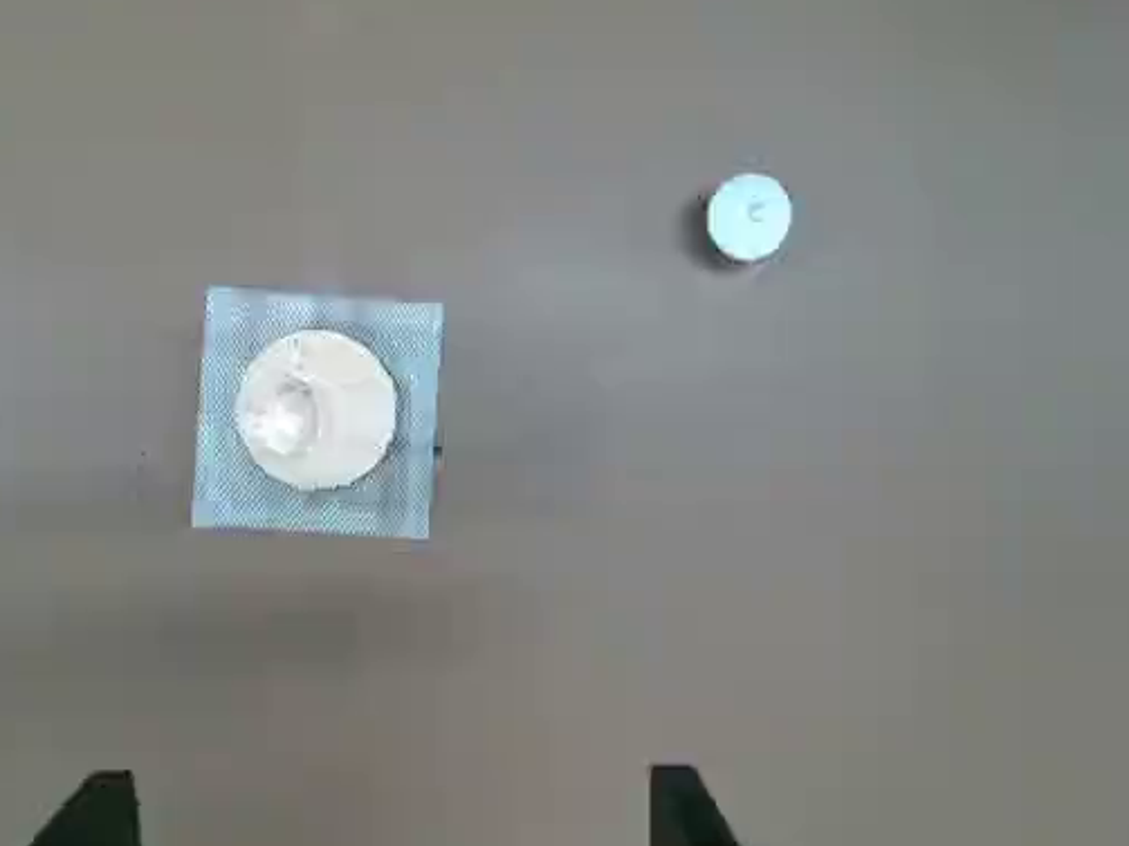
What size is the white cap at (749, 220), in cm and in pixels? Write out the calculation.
True size ≈ 5.2 cm
Endpoints: (749, 173), (749, 261)
Size in the image = 261 - 173 = 88 px
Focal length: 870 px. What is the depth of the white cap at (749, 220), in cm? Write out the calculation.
Distance from the camera = focal length * true size / size in the image = 870 * 5.2 / 88 = 51.4 cm
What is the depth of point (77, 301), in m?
0.582
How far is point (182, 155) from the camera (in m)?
0.571
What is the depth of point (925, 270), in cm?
56.8
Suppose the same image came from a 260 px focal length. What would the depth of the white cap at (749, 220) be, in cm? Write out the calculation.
Distance from the camera = focal length * true size / size in the image = 260 * 5.2 / 88 = 15.4 cm
